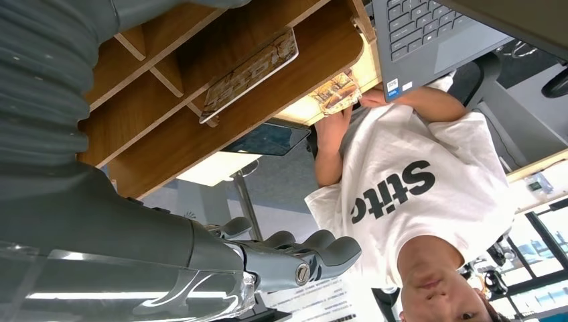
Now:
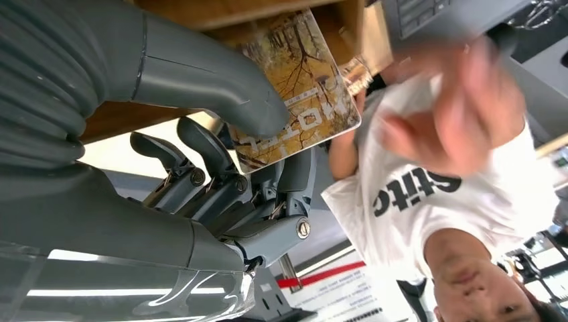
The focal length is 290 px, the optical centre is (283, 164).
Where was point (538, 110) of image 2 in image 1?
[518, 135]
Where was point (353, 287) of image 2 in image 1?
[330, 292]
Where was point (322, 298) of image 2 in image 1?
[298, 301]
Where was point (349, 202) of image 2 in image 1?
[330, 208]
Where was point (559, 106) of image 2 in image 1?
[537, 134]
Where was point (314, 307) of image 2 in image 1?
[289, 309]
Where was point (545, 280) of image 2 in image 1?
[512, 297]
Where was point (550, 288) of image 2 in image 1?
[516, 305]
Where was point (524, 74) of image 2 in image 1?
[508, 99]
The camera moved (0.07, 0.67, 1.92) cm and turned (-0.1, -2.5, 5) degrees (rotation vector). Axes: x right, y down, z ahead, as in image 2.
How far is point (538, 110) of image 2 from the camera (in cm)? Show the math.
Match in image 1: (518, 135)
Lens distortion: small
Corrected for the turn = (518, 135) rotated by (0.1, 2.5, -5) degrees = (536, 112)
Shift in x = 536 - 538 = -2 px, too small to triangulate
Estimated depth ≈ 204.7 cm
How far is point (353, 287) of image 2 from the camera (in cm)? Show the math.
Match in image 1: (330, 292)
Lens distortion: small
Corrected for the turn = (330, 292) rotated by (0.1, 2.5, -5) degrees = (354, 287)
Shift in x = 354 - 353 = 1 px, too small to triangulate
Estimated depth ≈ 580.0 cm
